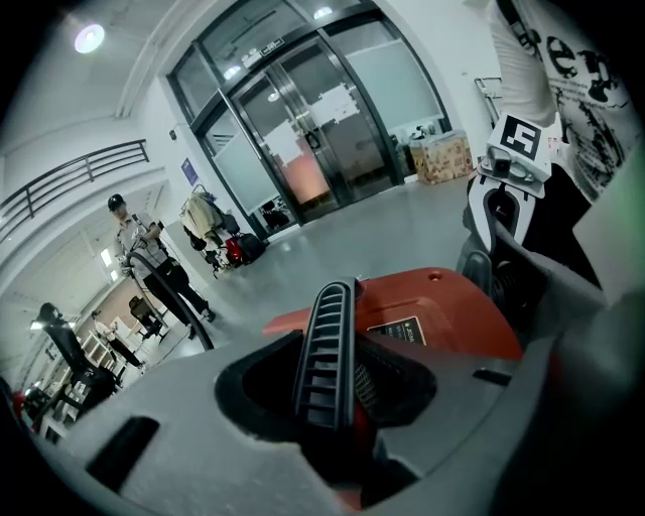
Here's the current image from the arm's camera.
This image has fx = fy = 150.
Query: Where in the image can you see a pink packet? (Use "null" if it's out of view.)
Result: null
Query: How far from the camera would you say the point at (259, 256) is, in centimeters? Roughly is fine. Say it as you would aloud.
Result: Two hundred forty-one centimetres
Query: Between the point at (310, 220) and the cardboard box seen at (443, 155), what's the distance, in centimeters? Roughly is fine. Say it as you would aloud. (Use "null" if it's out of view.)
Result: Two hundred eleven centimetres
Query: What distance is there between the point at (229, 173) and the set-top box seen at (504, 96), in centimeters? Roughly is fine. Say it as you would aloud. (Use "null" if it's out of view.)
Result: null
